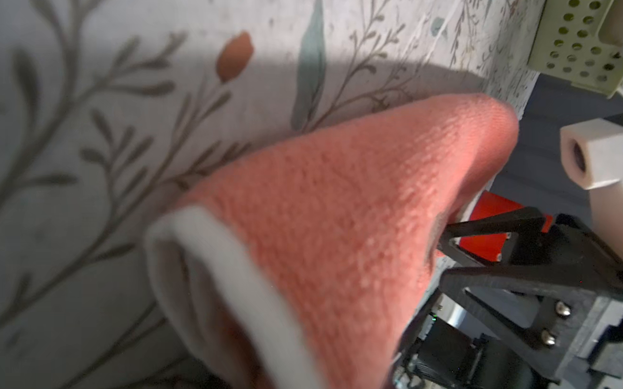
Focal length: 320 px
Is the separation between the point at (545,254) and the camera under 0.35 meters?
yes
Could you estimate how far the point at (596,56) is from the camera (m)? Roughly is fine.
~0.32 meters
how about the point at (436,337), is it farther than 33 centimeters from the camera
yes
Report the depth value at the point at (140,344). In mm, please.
~67 millimeters
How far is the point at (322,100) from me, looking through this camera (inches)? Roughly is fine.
~3 inches
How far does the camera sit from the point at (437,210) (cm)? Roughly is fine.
~9 centimeters
